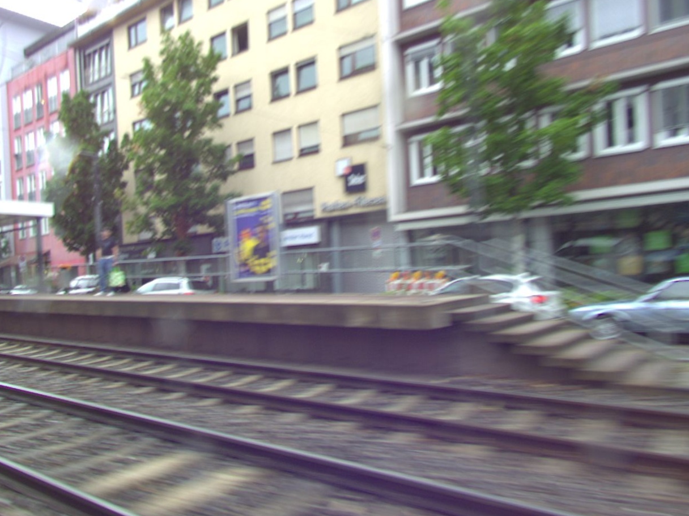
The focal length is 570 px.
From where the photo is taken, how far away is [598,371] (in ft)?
23.3

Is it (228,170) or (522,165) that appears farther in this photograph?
(228,170)

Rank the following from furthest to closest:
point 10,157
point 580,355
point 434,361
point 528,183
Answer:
point 10,157 → point 528,183 → point 434,361 → point 580,355

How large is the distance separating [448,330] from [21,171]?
1564 inches

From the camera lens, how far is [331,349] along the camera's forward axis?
950 centimetres

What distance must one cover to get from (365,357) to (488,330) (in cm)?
202

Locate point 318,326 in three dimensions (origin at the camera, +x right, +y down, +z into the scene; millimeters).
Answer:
(-457, 1138, 9637)

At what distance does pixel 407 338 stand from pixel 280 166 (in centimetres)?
1785

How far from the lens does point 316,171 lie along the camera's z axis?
24.3 meters

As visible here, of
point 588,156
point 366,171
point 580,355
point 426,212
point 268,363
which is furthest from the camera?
point 366,171

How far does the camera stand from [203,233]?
28.2 meters

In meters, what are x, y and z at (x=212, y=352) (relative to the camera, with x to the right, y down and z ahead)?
(-2.60, 1.81, 10.86)

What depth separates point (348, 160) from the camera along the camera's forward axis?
918 inches

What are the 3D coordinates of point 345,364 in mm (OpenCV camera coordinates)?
(-4, 1674, 9154)

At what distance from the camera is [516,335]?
25.0 ft

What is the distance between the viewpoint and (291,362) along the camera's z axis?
9.43 metres

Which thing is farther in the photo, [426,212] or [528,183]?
[426,212]

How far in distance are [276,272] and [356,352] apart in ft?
11.4

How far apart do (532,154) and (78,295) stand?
1242cm

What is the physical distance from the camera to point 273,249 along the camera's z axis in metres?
12.1

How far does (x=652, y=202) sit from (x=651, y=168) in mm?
951

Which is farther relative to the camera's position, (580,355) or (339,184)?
(339,184)

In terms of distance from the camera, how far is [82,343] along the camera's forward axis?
36.8 feet
